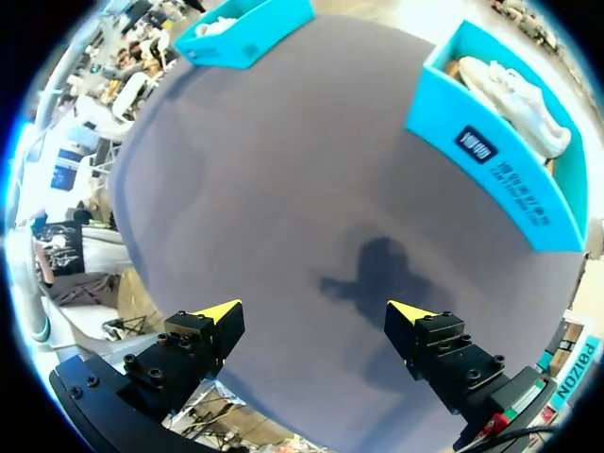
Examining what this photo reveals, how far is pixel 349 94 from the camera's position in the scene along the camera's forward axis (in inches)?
11.65

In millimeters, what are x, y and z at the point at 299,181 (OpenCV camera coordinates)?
(-25, -80, 307)

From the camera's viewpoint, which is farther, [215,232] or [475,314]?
[215,232]

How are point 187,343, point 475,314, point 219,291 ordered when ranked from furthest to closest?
point 219,291 → point 475,314 → point 187,343

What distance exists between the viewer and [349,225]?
0.943 ft

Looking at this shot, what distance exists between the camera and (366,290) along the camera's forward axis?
0.278 meters

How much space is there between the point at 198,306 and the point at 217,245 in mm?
143

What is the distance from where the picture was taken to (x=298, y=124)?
313mm

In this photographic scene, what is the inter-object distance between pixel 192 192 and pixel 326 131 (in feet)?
0.977

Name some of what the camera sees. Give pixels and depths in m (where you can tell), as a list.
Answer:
- pale shoe (514, 94)
- bare dark table (283, 189): 0.312 m

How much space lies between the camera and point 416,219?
26.6cm

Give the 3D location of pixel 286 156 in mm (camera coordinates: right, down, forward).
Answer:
(-48, -127, 315)

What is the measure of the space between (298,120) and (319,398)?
1.706ft

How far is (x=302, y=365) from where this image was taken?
0.291 metres

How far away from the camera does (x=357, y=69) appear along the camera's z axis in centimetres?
29.4

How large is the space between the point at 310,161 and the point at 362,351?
31.8cm

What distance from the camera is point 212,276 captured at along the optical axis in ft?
1.100

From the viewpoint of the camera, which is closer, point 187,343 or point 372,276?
point 187,343
